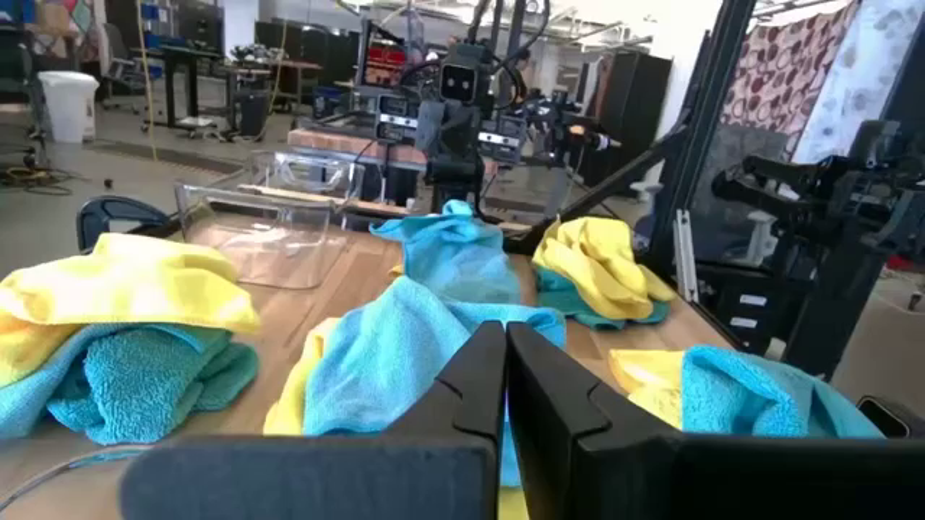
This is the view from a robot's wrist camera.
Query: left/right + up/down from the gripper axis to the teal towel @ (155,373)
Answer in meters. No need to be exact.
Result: left by 0.21 m and down by 0.11 m
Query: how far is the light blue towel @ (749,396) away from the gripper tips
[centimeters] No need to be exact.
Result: 27 cm
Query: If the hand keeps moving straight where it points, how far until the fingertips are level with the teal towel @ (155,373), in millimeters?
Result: 154 mm
